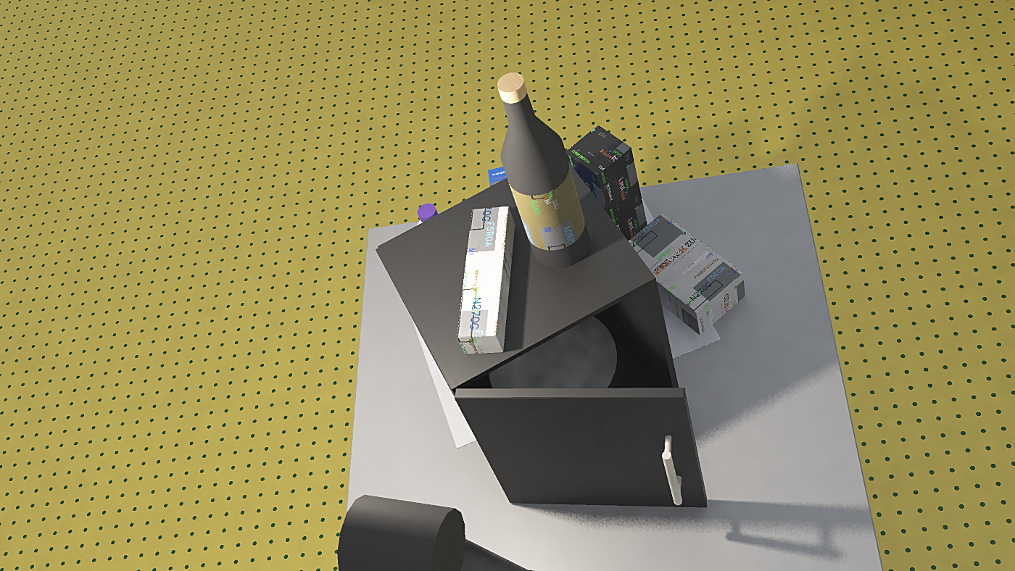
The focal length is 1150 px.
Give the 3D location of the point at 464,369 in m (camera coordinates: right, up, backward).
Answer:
(-0.053, -0.104, -1.422)

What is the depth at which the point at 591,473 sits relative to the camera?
1.532 meters

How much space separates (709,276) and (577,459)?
0.388 meters

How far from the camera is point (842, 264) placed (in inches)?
98.58

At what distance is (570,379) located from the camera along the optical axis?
173.1 centimetres

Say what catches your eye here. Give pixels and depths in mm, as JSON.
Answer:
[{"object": "box", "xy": [486, 281], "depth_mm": 1441}]

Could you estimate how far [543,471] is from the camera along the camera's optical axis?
154.5cm

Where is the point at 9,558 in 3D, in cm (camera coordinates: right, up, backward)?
(-111.0, -60.8, -255.5)

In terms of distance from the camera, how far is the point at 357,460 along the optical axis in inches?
68.95

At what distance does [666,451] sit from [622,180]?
0.504 metres

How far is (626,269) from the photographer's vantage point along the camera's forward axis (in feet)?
4.770

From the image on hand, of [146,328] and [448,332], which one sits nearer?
[448,332]

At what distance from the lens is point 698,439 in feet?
5.393

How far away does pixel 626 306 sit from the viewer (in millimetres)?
1665

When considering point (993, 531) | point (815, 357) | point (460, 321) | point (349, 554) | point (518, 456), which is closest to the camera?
point (349, 554)

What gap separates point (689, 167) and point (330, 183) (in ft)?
3.053

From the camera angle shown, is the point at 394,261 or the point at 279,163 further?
the point at 279,163

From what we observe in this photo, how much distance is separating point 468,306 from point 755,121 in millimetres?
1573
